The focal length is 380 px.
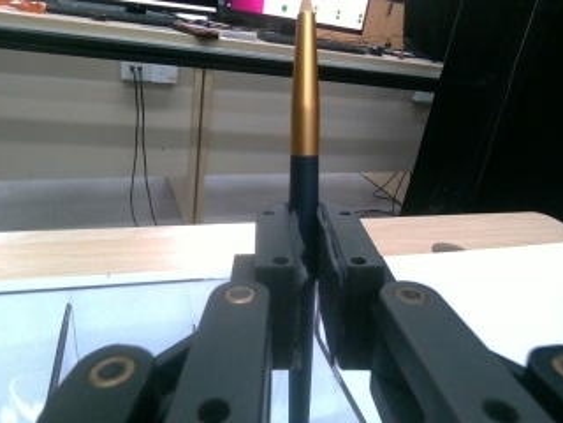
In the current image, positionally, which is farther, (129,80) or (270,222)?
(129,80)

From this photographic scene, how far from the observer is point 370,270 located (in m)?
0.075

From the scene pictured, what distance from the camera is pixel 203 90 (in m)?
1.329

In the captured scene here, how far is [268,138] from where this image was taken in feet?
5.069

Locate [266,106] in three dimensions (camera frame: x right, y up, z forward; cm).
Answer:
(-5.9, 40.6, 147.1)

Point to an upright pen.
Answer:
[305,115]

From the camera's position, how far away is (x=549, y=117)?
126.9 centimetres

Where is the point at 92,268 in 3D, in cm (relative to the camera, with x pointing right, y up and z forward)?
(-15.0, -4.5, 29.4)

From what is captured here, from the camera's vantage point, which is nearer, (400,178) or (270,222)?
(270,222)

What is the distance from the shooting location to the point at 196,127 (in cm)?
137.7

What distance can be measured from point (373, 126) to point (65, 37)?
4.171ft

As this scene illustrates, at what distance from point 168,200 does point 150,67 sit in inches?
24.24

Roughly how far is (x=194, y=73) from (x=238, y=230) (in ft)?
3.456

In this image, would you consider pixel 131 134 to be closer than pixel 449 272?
No

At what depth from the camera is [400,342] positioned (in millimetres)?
62

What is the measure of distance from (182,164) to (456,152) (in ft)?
3.299

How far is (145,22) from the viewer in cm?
130.2

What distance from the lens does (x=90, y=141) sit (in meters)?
1.245
